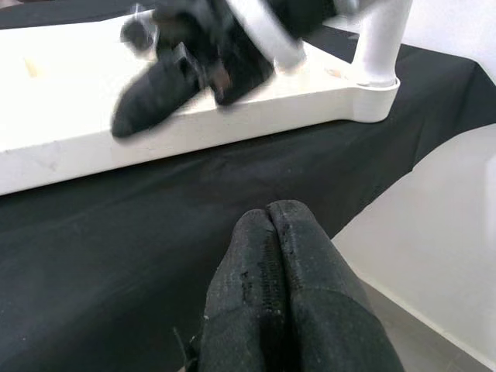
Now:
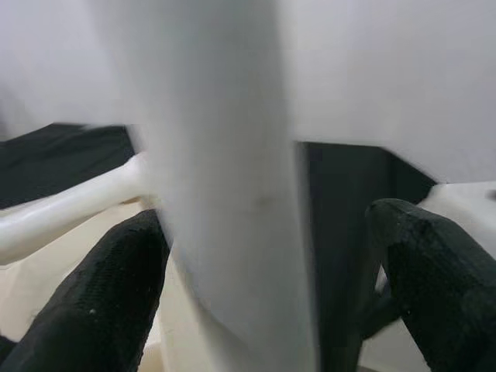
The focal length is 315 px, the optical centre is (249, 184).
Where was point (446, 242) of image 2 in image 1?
on the gripper
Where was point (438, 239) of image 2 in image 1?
on the gripper
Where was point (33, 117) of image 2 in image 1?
out of view
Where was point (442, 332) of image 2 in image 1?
on the gripper
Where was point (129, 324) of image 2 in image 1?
on the gripper
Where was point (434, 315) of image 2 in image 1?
on the gripper
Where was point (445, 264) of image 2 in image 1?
on the gripper
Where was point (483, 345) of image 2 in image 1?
on the gripper
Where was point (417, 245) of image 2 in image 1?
on the gripper
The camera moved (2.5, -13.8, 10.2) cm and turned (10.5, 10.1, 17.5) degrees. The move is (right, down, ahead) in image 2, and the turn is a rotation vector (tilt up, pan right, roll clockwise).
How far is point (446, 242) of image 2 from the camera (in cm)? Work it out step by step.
In image 1: it moves with the camera, so can't triangulate
Depth by eye ≈ 6.7 cm
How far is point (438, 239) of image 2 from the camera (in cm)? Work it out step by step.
In image 1: it moves with the camera, so can't triangulate
Depth by eye ≈ 6.9 cm
